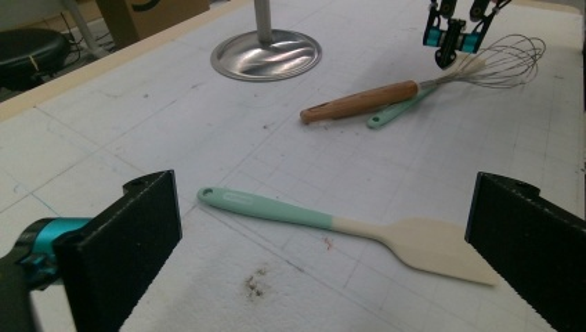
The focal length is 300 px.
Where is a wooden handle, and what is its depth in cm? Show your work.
Location: (361, 103)
Edges: (302, 118), (417, 88)
Apparent size = √((417 − 302)² + (118 − 88)²) = 119 px
True size ≈ 12.1 cm
Distance = focal length × true size ÷ apparent size = 300 × 12.1 ÷ 119 = 30.5 cm
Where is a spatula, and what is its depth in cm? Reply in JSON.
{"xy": [426, 242], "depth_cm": 20.4}
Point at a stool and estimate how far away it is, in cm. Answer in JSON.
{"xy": [35, 49], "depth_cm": 90.8}
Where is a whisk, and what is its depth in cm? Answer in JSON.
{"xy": [501, 67], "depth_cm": 36.5}
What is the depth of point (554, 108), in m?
0.306
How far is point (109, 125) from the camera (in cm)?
30.6
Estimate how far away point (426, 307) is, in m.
0.176
